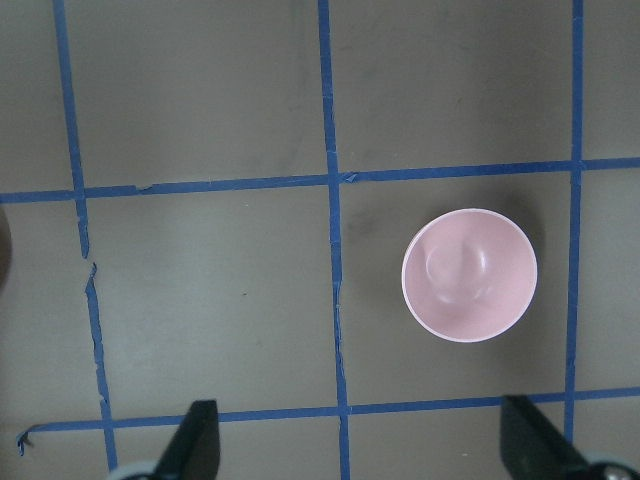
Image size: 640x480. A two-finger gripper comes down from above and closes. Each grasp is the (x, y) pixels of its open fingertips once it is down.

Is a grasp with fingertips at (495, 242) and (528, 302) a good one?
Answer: No

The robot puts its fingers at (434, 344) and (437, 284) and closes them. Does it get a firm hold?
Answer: Yes

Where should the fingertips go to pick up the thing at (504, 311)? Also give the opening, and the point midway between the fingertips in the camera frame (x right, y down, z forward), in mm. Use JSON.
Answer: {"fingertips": [[478, 261], [544, 284]], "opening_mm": 67, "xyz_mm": [178, 29, 434]}

